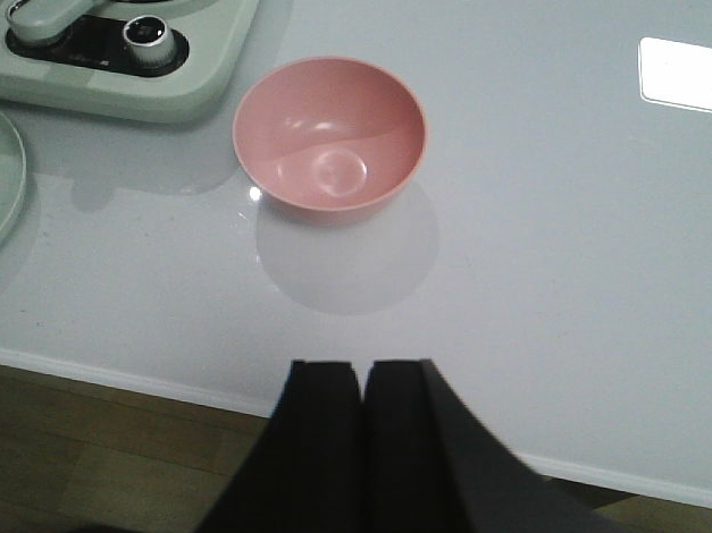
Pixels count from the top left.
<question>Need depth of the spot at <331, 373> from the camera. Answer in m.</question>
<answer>0.105 m</answer>
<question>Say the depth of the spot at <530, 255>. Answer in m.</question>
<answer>0.413 m</answer>
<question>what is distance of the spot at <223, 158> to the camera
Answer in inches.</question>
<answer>17.3 in</answer>
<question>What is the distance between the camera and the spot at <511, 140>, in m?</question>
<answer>0.457 m</answer>
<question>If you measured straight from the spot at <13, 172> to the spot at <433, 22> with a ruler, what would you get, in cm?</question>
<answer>37.3 cm</answer>
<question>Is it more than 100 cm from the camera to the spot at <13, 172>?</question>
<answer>no</answer>
